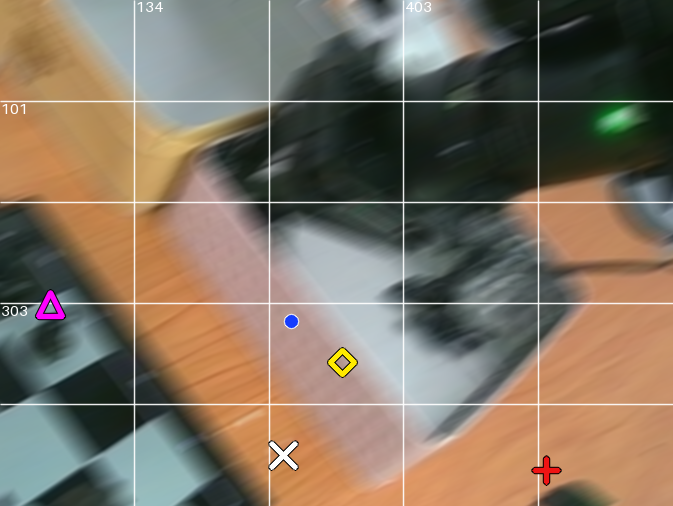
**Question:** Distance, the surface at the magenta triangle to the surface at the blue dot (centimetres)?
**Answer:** Somewhere around 10.1 cm.

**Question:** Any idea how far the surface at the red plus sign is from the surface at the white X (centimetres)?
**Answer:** Looks like 15.9 cm.

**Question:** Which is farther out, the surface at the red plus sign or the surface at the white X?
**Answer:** The surface at the red plus sign sits farther back.

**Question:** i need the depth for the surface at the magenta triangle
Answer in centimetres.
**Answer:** Estimated at 28.8 cm.

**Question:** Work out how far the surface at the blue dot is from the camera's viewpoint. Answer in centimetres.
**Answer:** The depth is 32.8 cm.

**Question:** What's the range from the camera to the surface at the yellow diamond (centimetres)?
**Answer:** Looks like 31.7 cm.

